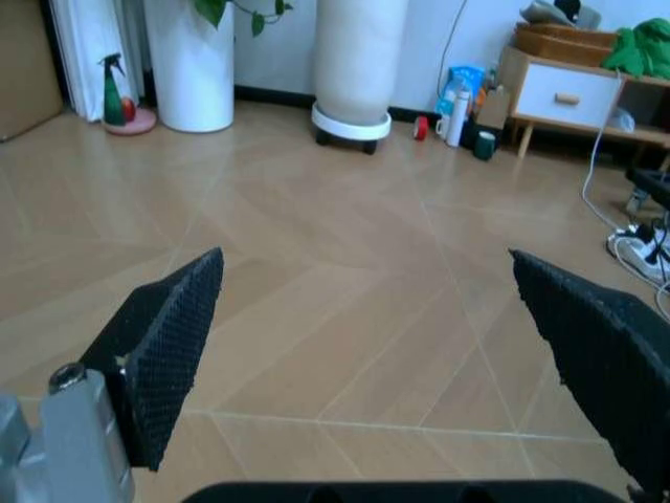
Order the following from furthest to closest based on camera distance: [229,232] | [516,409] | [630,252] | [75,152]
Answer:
[75,152], [630,252], [229,232], [516,409]

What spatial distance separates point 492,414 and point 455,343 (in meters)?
0.158

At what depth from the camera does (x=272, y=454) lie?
23.85 inches

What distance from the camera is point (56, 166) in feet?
3.950

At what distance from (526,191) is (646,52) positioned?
888 millimetres

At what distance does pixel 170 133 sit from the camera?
1530 millimetres

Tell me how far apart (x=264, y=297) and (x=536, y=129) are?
1990mm

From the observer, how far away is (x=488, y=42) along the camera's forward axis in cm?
189.4

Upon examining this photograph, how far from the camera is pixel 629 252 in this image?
1.189 metres

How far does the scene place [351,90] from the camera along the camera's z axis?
1.498 meters

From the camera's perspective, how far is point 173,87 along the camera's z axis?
4.871ft

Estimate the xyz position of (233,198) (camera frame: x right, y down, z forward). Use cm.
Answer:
(-34.8, -14.8, 120.4)

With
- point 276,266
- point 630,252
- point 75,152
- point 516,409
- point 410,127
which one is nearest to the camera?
point 516,409

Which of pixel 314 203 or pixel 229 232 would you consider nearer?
pixel 229 232

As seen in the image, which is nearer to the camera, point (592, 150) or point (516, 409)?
point (516, 409)

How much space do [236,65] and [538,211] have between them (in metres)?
1.678

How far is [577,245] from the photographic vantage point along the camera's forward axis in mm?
1260

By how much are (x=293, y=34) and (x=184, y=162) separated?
3.061ft

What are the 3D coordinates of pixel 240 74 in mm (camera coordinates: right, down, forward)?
(-540, -791, 1988)

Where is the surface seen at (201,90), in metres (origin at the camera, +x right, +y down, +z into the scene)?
(-0.584, -0.549, 1.509)

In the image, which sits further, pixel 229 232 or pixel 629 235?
pixel 629 235

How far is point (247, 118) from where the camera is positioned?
1.794m

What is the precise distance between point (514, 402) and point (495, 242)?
568mm
